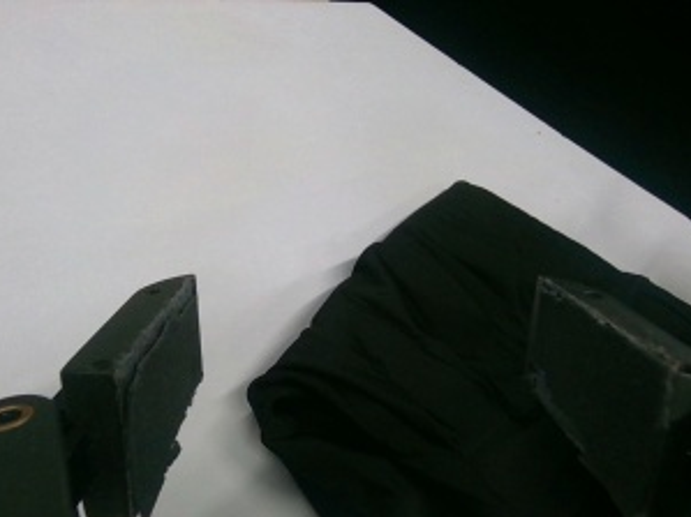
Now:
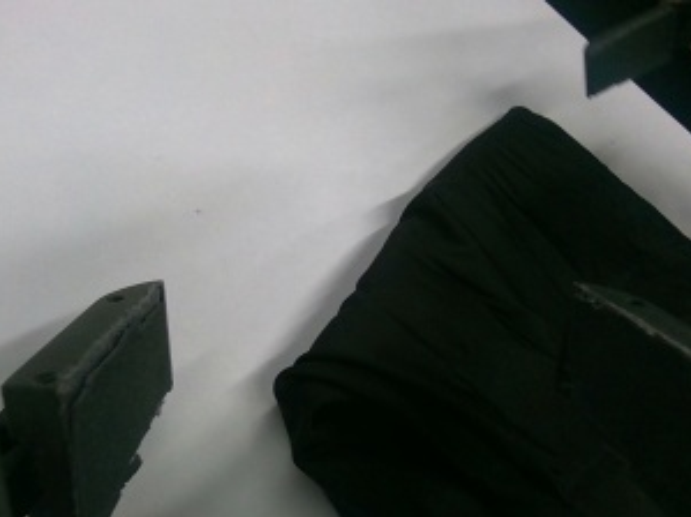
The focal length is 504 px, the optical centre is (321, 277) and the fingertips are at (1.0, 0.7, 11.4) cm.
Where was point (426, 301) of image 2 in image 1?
[365, 333]
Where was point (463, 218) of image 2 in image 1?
[399, 270]
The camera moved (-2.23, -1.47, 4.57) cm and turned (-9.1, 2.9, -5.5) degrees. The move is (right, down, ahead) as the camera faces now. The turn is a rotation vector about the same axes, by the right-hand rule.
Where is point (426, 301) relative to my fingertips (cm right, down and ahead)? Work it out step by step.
Match in image 1: (365, 333)
Lens distortion: small
With the camera's turn undone = (365, 333) rotated by (9.1, -2.9, 5.5) degrees = (338, 255)
Parallax in x = 338 - 426 = -88 px
Pixels from centre = 338 - 321 = 17 px
Depth = (focal length * move right - pixels from centre * move ahead) / parallax = (504 * (-2.23) - 17 * 4.57) / (-88) = (-1123.92 - 77.69) / (-88) = -1201.61 / (-88) = 13.7 cm
Right of the camera = (x - centre x) * depth / focal length = (426 - 321) * 13.7 / 504 = 2.9 cm
Down from the camera = (y - centre y) * depth / focal length = (301 - 277) * 13.7 / 504 = 0.7 cm
From the fingertips = (right, down, depth) - fingertips = (2.9, 0.7, 13.7) - (1.0, 0.7, 11.4) = (1.9, 0.0, 2.3) cm
Would closing now pinch that exact spot? no
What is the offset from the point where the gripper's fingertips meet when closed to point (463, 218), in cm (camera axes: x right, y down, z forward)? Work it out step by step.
Match in image 1: (399, 270)
Lens distortion: small
With the camera's turn undone = (399, 270) rotated by (9.1, -2.9, 5.5) degrees = (378, 196)
Parallax in x = 378 - 463 = -85 px
Pixels from centre = 378 - 321 = 57 px
Depth = (focal length * move right - pixels from centre * move ahead) / parallax = (504 * (-2.23) - 57 * 4.57) / (-85) = (-1123.92 - 260.49) / (-85) = -1384.41 / (-85) = 16.3 cm
Right of the camera = (x - centre x) * depth / focal length = (463 - 321) * 16.3 / 504 = 4.6 cm
Down from the camera = (y - centre y) * depth / focal length = (218 - 277) * 16.3 / 504 = -1.9 cm
From the fingertips = (right, down, depth) - fingertips = (4.6, -1.9, 16.3) - (1.0, 0.7, 11.4) = (3.6, -2.6, 4.9) cm
Would closing now pinch that exact spot? no
